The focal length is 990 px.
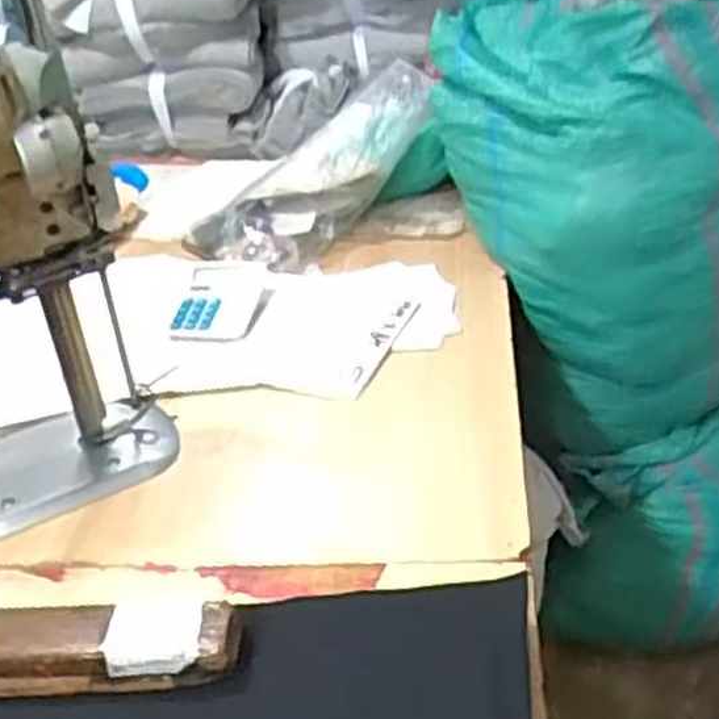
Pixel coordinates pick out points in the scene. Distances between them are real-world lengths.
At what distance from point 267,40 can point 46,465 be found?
51.78 inches

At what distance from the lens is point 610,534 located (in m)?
1.722

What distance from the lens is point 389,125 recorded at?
162.2cm

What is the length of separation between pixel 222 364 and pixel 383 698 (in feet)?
1.949

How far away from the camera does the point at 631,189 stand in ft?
4.379

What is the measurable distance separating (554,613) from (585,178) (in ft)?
2.698

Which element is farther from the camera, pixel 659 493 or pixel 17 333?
pixel 659 493

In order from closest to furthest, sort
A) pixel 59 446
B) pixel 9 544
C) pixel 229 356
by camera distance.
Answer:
pixel 9 544
pixel 59 446
pixel 229 356

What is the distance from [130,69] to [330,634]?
1.503 m

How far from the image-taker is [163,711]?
862 mm

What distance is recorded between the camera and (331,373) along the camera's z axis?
4.359ft

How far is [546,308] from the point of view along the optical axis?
1471 millimetres

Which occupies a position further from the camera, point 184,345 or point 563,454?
point 563,454

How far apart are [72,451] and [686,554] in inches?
42.99

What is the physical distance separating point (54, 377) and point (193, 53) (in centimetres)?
101.4

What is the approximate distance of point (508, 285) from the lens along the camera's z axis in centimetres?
148.9

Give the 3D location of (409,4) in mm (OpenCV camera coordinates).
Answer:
(111, -792, 2178)

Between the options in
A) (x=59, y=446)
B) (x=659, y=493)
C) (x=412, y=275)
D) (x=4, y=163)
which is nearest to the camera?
(x=4, y=163)

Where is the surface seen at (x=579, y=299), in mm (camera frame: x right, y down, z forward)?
(323, -89, 1436)

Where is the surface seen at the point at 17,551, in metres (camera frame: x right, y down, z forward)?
(-0.370, 0.208, 1.097)

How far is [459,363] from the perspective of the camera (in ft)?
4.429

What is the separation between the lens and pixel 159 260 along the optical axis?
1.549 metres

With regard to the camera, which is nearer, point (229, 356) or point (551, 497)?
point (229, 356)
